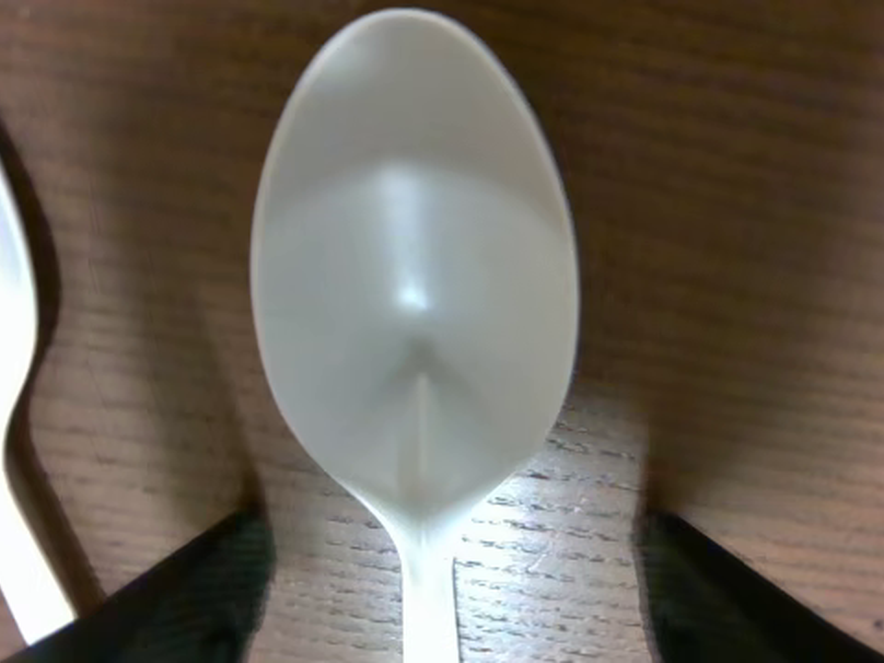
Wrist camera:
<question>How long is a straight line from the fingertips to the white spoon at <415, 255> in centimeters? A rough figure will do. Answer in a sentence.</question>
<answer>The gap between the jaw tips and the white spoon at <415, 255> is about 5 centimetres.</answer>
